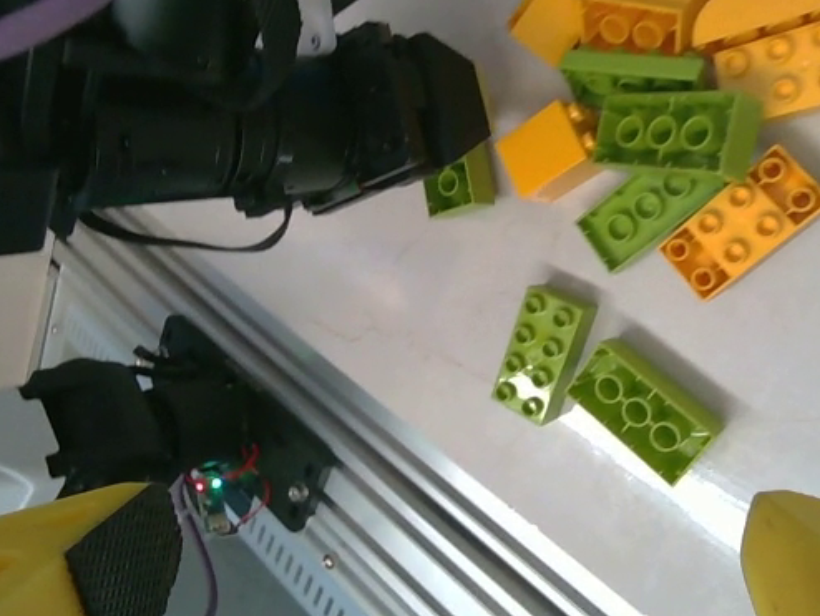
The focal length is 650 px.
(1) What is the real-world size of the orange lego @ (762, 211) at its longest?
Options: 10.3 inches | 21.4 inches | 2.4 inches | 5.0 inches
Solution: 2.4 inches
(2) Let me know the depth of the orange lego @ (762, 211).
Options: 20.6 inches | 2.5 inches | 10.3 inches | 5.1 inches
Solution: 10.3 inches
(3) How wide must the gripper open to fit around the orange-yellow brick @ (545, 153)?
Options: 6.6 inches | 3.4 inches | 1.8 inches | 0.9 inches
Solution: 1.8 inches
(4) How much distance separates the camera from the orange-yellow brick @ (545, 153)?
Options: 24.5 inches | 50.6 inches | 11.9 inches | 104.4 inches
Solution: 11.9 inches
